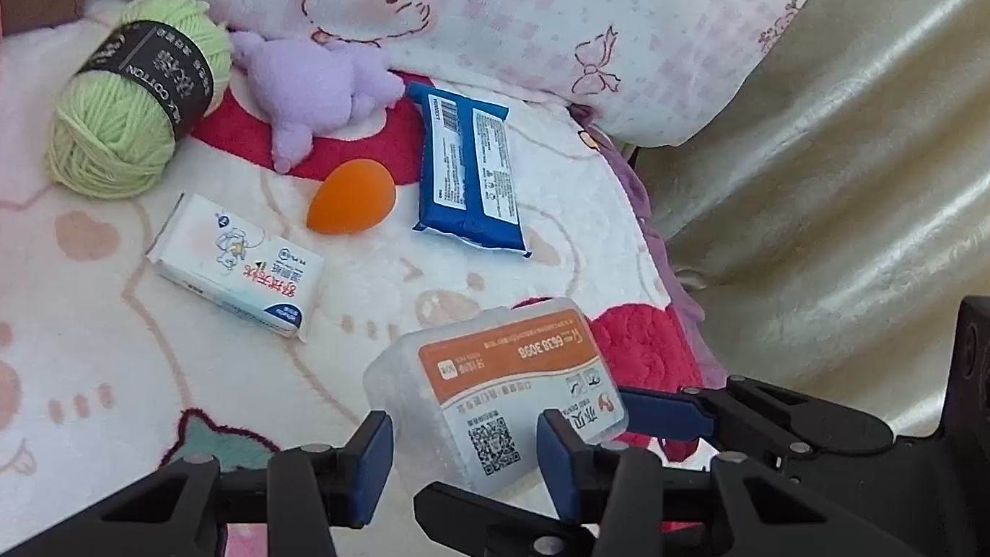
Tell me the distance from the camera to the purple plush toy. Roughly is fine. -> Looks like 295 millimeters.
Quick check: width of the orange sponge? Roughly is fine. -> About 45 millimeters.
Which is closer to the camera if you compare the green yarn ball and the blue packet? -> It's the green yarn ball.
